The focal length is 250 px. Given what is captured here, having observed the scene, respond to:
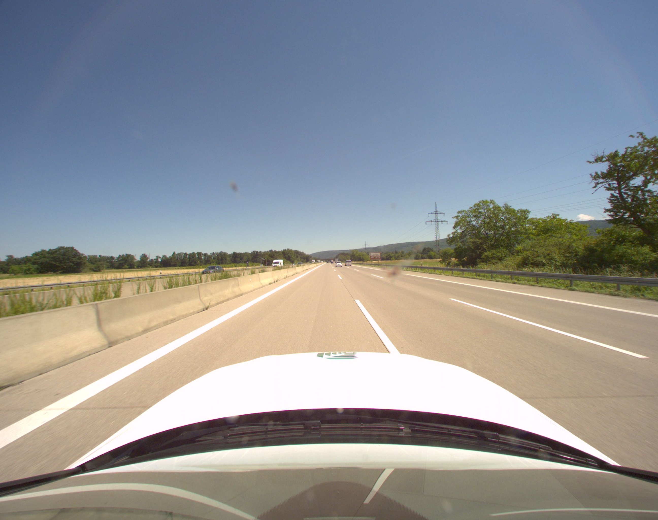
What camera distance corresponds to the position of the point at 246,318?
6.67m

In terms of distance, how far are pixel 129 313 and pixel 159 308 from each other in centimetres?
92

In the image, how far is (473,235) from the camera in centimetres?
3752

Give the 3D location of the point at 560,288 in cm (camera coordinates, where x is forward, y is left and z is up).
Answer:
(1243, -1146, -150)

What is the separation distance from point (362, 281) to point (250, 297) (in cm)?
986

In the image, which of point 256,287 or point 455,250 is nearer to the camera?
point 256,287

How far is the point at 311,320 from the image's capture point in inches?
252

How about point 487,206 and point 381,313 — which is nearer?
point 381,313

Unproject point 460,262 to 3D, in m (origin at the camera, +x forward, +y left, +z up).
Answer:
(42.25, -21.81, -0.69)

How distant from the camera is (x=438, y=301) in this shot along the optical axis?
367 inches

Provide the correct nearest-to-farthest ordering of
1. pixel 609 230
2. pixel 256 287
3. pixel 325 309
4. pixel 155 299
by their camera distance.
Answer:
pixel 155 299 < pixel 325 309 < pixel 256 287 < pixel 609 230

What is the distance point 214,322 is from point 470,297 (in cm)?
940

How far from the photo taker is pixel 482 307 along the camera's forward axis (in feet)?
25.6

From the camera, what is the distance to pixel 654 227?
58.3ft

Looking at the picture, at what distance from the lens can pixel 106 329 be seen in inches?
183

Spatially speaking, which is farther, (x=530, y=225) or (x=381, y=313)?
(x=530, y=225)

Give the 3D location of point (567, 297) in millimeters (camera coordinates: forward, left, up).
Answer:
(9569, -9095, -1515)

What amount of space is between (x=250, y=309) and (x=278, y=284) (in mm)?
8777

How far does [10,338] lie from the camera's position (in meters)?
3.31

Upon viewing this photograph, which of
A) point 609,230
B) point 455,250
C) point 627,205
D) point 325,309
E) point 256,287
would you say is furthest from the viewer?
point 455,250

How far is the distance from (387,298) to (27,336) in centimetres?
920

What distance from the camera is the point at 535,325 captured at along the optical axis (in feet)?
18.6

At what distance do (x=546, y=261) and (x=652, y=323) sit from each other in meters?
20.7
